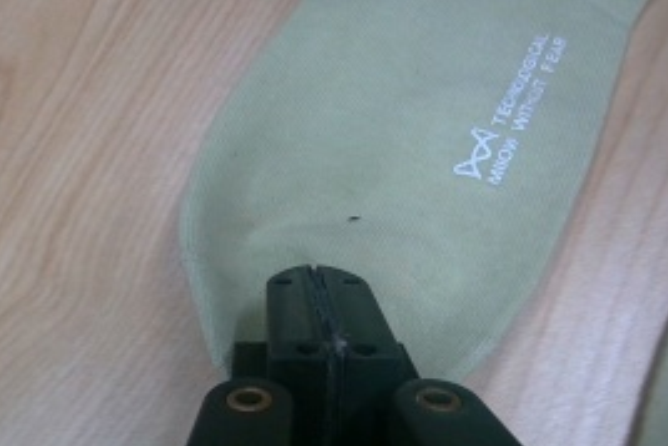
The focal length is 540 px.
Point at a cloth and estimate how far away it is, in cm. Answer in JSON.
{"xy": [395, 155], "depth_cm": 10.4}
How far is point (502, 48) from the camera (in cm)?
11.7
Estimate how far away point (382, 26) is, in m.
0.120
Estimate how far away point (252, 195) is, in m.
0.108
